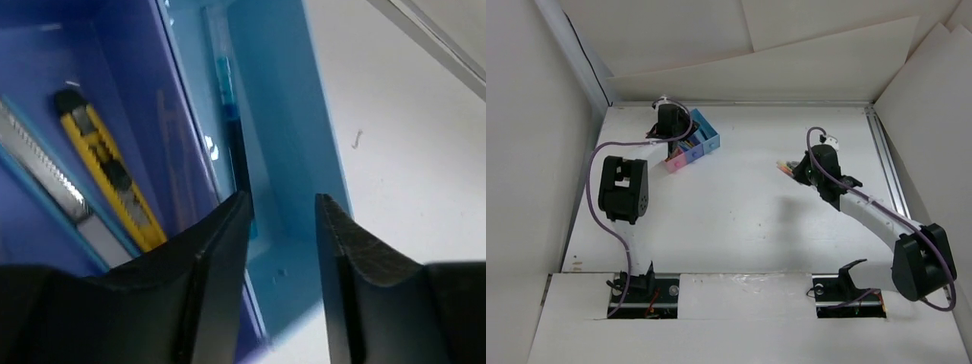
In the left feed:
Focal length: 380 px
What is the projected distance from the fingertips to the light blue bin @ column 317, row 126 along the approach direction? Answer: Around 5.6 cm forward.
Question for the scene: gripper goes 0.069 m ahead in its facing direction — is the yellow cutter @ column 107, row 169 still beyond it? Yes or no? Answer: No.
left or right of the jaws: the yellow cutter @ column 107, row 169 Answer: For the yellow cutter @ column 107, row 169, it's left.
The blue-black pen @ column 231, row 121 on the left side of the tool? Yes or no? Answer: Yes.
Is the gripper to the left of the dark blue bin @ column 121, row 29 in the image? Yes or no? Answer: No.
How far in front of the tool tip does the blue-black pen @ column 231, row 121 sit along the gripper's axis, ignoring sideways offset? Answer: About 8.3 cm.
